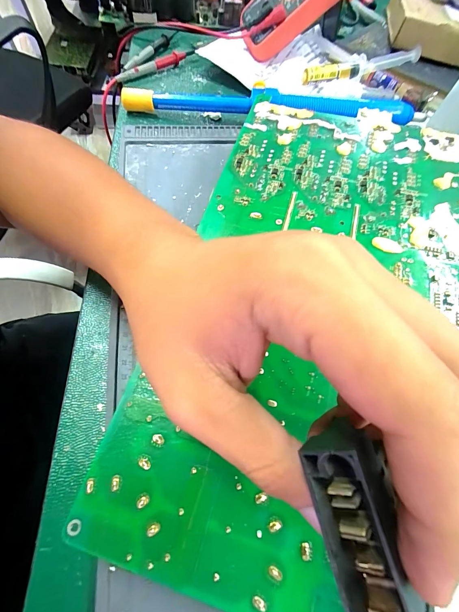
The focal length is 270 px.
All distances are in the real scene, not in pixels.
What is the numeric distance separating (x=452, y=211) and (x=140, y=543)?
0.895 ft

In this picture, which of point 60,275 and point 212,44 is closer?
point 212,44

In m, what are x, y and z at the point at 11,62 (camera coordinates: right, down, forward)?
(-0.705, -0.786, 0.877)

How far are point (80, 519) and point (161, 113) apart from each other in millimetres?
357

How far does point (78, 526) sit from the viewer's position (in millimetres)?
121

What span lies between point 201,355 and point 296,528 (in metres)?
0.100

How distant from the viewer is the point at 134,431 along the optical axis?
0.137m

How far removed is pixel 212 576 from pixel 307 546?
0.139ft

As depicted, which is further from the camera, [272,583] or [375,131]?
[375,131]

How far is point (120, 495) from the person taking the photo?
0.415 feet

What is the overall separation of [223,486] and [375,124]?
0.979 feet

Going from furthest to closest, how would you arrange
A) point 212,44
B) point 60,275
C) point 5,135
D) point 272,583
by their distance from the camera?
point 60,275 > point 212,44 > point 5,135 > point 272,583

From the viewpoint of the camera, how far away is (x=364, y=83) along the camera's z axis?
0.367 m

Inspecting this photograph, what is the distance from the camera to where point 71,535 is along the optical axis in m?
0.120

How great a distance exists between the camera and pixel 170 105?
11.62 inches

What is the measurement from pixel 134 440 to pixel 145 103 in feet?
1.082

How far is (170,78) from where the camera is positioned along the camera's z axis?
1.134 ft

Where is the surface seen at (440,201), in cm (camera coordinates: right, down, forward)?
(15.4, -7.7, 19.9)

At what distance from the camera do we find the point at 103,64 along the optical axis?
1.315 meters

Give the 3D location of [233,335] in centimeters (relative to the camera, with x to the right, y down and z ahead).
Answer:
(0.1, 0.8, 7.5)

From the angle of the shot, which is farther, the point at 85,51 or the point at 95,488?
the point at 85,51

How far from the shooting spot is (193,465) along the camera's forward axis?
13.0cm

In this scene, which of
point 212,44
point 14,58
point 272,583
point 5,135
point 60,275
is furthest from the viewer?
point 14,58
